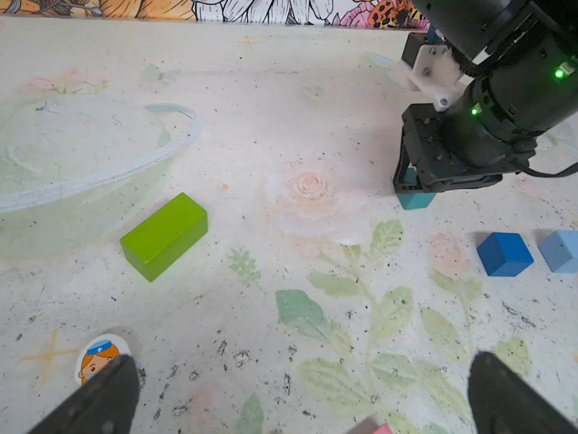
[request] Teleop here, how wide is the dark blue cube @ (504, 255) so I can set the jaws, in cm?
[reply] 4.3cm
[request] What's the distance from my viewpoint to the green brick, in cm?
[reply] 26.4cm
[request] How much distance separates the camera from the dark blue cube @ (504, 255), in cm?
[reply] 31.6cm
